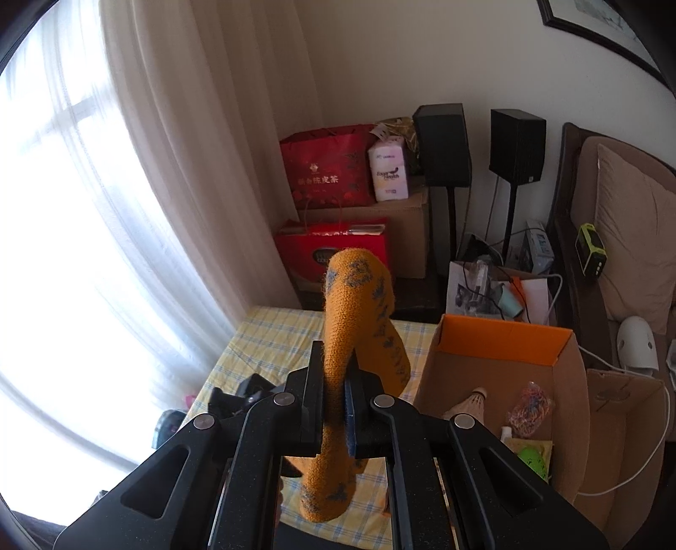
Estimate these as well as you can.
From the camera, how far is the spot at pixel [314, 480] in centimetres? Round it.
About 9 cm
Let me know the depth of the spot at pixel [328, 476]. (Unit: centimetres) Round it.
About 9 cm
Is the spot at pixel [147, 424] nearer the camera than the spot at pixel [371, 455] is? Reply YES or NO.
NO
